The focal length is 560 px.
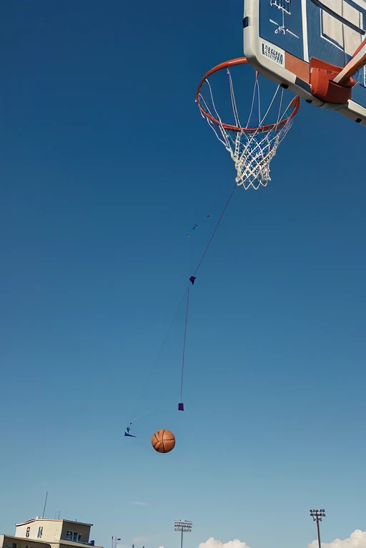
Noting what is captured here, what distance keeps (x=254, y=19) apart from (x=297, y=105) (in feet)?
36.9

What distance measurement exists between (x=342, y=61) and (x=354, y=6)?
44.7 inches

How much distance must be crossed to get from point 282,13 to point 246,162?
9.93 meters

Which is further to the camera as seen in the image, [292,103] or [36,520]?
[36,520]

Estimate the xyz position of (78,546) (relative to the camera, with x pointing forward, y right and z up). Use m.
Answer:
(45.22, -8.46, -22.25)

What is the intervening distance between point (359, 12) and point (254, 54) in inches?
116

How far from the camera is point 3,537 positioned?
3772 centimetres

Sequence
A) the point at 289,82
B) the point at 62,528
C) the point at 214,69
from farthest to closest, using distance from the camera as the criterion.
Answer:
the point at 62,528
the point at 214,69
the point at 289,82

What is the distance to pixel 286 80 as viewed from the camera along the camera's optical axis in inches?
286

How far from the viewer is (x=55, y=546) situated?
44.1m

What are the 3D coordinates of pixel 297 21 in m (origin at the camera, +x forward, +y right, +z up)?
(8.18, 1.68, 3.73)

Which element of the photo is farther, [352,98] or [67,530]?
[67,530]

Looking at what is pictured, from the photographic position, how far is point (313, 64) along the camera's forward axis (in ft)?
26.0

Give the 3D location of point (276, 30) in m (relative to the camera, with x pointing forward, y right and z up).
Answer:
(7.68, 1.29, 3.37)

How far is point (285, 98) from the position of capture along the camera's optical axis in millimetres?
18047

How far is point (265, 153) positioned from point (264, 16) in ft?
36.2

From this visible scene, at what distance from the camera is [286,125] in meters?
18.5

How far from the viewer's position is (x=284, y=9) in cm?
798

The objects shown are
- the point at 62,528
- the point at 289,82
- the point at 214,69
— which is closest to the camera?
the point at 289,82

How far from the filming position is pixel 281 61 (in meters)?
7.42

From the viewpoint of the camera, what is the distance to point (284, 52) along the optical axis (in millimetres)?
7598

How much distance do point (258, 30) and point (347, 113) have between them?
179 centimetres
